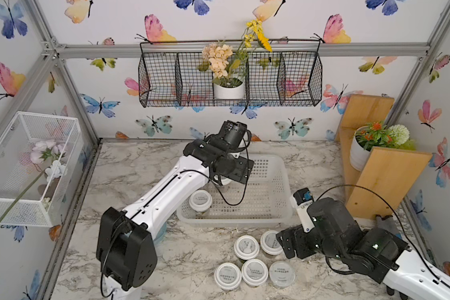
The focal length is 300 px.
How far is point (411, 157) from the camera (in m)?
0.799
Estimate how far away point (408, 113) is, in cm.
111.0
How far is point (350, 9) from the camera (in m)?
0.885
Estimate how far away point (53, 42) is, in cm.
92.7
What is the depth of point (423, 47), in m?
0.953
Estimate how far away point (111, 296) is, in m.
0.569
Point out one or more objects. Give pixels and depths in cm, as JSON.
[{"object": "yogurt cup", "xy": [245, 247], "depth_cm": 87.1}, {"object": "white pot beige flowers", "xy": [227, 63], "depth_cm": 84.1}, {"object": "yogurt cup without cap", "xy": [281, 274], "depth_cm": 83.8}, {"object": "pink artificial flower stem", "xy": [47, 157], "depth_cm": 76.6}, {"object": "white pot green plant", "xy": [365, 137], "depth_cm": 94.3}, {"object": "wooden corner shelf", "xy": [386, 178], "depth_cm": 85.8}]
